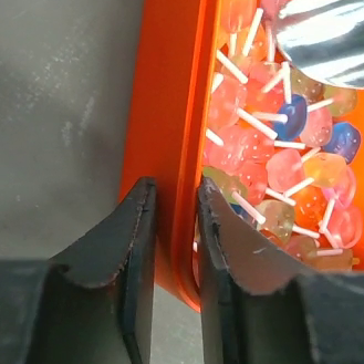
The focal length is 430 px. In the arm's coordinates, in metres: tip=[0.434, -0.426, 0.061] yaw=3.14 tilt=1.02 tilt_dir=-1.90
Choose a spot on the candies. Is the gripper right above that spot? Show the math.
Candies: pixel (268, 133)
Where the gripper would land: (138, 183)
Gap right in the image ≈ 0.060 m
Gap up in the image ≈ 0.023 m
Image right, in the arm's axes = (cos(yaw), sin(yaw)) = (cos(3.14), sin(3.14)) = (-1.000, 0.002)
Image up, in the arm's axes = (-sin(yaw), cos(yaw)) = (-0.002, -1.000)
Move = gap right × image right + gap up × image up = 0.060 × (-1.000, 0.002) + 0.023 × (-0.002, -1.000) = (-0.060, -0.023) m
Goal = tip + move = (0.434, -0.426) + (-0.060, -0.023) = (0.374, -0.449) m
Distance to move = √((-0.060)² + (-0.023)²) = 0.064 m
Lined up (within 0.02 m)? 0.064 ≥ 0.02, so no
